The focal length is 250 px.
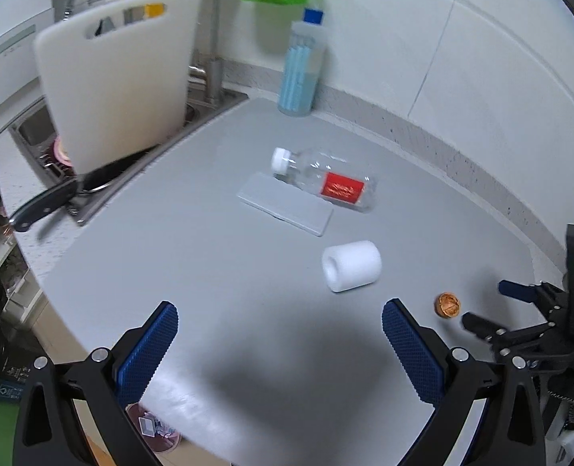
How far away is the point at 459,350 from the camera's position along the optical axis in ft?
0.212

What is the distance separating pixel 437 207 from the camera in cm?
35.1

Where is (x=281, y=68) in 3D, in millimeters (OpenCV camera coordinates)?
(-8, -347, 431)

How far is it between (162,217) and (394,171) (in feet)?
1.181

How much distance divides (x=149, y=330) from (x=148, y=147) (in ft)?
1.188

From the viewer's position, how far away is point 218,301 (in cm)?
21.5

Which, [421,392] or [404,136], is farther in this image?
[404,136]

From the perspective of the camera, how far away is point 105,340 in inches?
6.59

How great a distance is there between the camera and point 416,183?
0.374m

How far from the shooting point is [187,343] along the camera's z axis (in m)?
0.187

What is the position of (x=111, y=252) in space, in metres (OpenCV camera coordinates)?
(-0.192, 0.021, 0.219)

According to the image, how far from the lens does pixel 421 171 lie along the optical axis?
399 millimetres

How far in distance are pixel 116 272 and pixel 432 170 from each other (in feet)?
1.755

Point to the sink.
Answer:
(34,127)

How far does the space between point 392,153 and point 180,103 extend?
39.6cm

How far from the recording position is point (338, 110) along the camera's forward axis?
44.3 cm

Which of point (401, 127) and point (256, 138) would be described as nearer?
point (256, 138)

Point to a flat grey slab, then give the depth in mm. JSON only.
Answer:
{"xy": [286, 204], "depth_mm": 286}

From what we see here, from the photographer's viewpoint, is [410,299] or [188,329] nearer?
[188,329]
